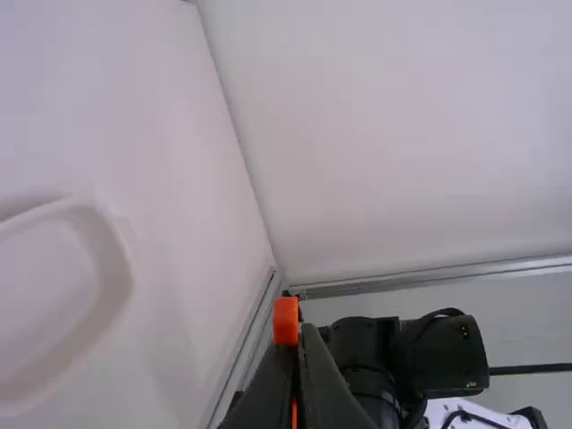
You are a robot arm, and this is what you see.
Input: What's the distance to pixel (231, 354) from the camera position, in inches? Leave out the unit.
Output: 26.4
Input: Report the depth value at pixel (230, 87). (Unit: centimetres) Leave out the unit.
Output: 85.3
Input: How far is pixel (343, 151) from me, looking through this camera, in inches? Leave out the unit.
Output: 34.0
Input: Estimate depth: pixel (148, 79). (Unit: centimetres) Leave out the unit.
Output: 56.7
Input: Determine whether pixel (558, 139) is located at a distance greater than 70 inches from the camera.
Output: No
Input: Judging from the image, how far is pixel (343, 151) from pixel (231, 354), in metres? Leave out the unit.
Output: 0.528
